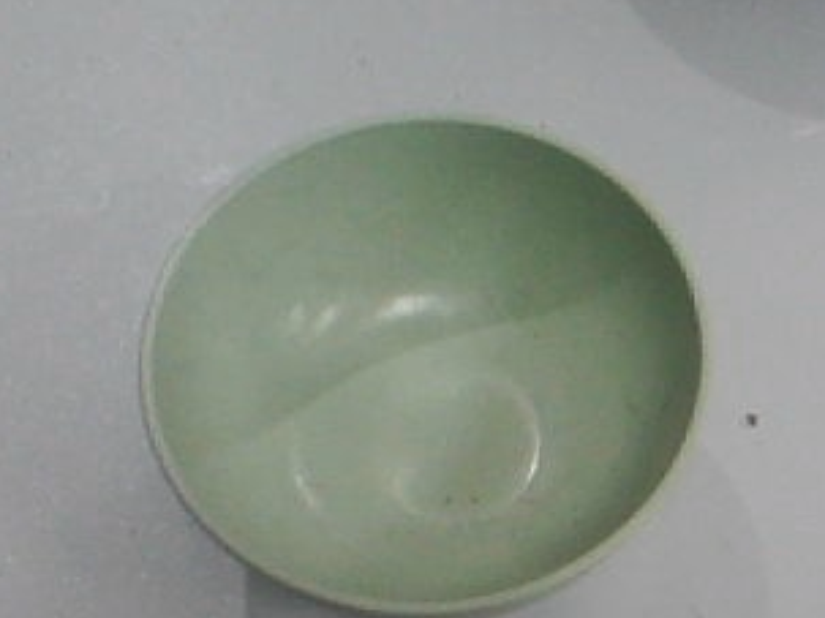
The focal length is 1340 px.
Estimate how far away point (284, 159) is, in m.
0.35
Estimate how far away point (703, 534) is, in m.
0.37
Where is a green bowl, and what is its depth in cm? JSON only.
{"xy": [423, 355], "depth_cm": 39.1}
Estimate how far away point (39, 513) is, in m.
0.36
